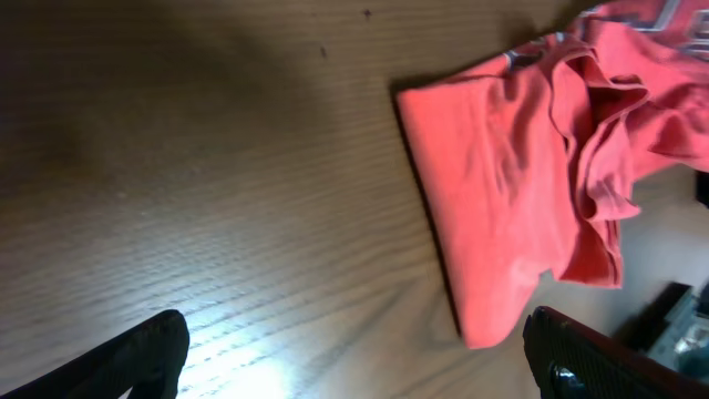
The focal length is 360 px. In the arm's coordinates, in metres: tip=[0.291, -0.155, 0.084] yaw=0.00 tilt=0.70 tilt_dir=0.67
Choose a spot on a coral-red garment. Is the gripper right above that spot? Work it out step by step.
Coral-red garment: pixel (567, 118)
Spot straight below the gripper: (246, 260)
Error right in the image: about 0.238 m
Error up in the image: about 0.089 m
Image right, in the arm's axes = (cos(yaw), sin(yaw)) = (cos(0.00), sin(0.00)) = (1.000, 0.000)
Image up, in the arm's axes = (-sin(yaw), cos(yaw)) = (0.000, 1.000)
Move = error right * image right + error up * image up = 0.238 * (1.000, 0.000) + 0.089 * (0.000, 1.000) = (0.238, 0.089) m
Target = tip + move = (0.291, -0.155) + (0.238, 0.089) = (0.529, -0.066) m
Distance to move = sqrt(0.238^2 + 0.089^2) = 0.254 m
Lined up (within 0.02 m)? 0.254 >= 0.02, so no
